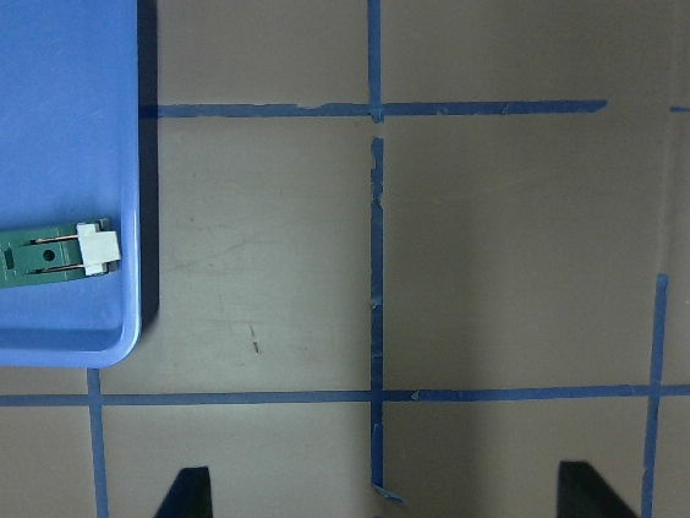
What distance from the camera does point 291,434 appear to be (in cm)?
48.6

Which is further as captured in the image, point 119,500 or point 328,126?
point 119,500

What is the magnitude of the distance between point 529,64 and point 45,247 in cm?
39.9

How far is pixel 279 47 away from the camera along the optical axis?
1.467 ft

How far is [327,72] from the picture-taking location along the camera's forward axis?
0.45 metres

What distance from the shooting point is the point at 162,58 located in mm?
446

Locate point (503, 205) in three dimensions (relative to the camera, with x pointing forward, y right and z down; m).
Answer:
(0.467, 0.130, -0.044)

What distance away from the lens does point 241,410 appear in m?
0.48

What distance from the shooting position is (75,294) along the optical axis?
46.5cm

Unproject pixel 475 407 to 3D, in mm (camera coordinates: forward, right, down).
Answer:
(488, 112, 128)

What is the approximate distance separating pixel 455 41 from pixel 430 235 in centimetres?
15.4

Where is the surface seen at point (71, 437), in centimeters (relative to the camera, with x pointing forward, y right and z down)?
(48.2, -23.6, 15.4)

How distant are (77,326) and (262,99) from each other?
242 millimetres

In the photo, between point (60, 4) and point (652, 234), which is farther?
point (652, 234)

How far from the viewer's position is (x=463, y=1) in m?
0.45

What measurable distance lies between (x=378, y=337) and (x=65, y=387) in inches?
10.63

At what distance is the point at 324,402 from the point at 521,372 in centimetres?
17.1

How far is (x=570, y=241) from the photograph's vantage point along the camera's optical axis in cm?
47.2

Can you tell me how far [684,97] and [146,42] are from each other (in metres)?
0.43

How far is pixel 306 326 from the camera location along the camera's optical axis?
47.5 centimetres
